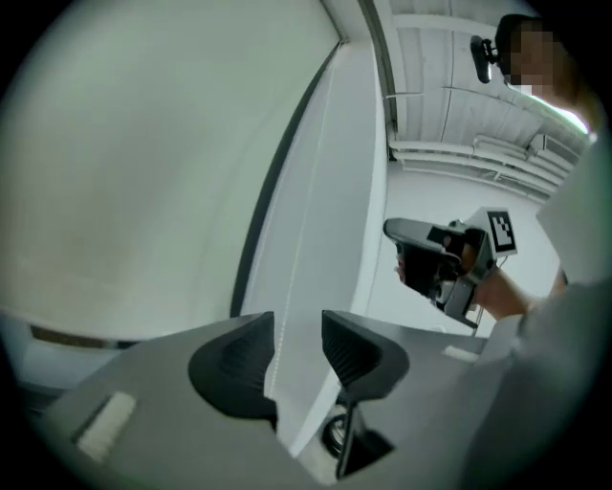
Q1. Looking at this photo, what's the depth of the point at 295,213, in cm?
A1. 29.6cm

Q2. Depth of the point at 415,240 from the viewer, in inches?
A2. 5.8in

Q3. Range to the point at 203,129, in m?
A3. 0.192m

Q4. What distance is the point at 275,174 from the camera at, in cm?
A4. 34.1cm

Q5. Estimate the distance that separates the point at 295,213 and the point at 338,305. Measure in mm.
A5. 192mm

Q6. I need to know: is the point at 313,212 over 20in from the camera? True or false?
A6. false

